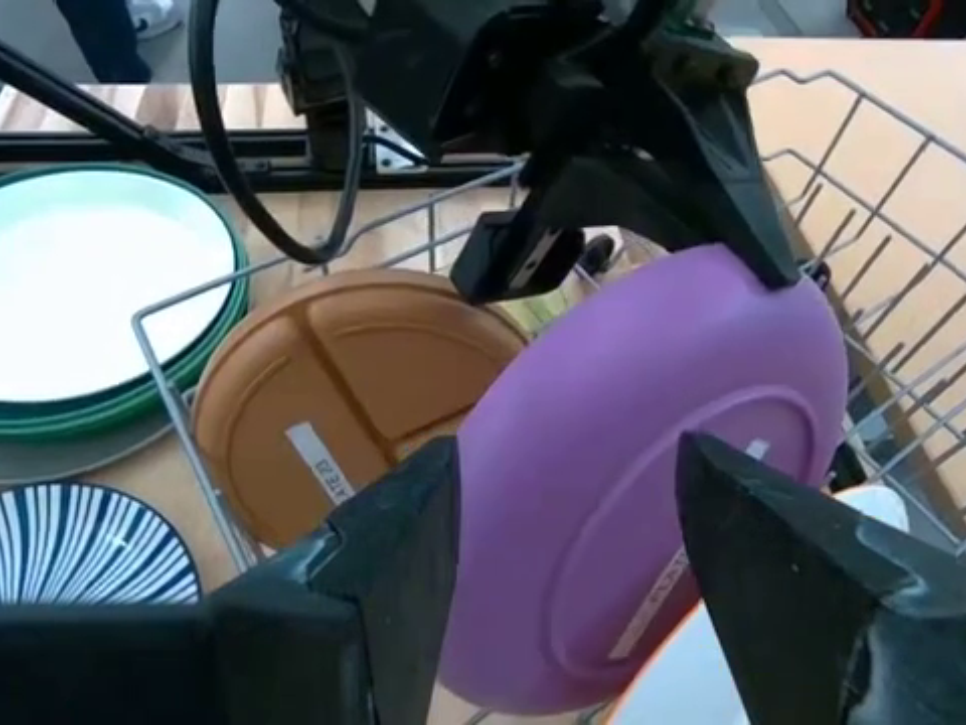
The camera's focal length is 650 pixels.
> Estimate the left/right move needed to align the gripper with the blue-striped plate at pixel [51, 542].
That's 0.30 m left.
> State whether the brown plate at pixel [351, 373] appears left or right of the gripper.
Left for the brown plate at pixel [351, 373].
> What distance along the pointing axis separates the jaws from the blue-striped plate at pixel [51, 542]?
0.25 m from the fingertips.
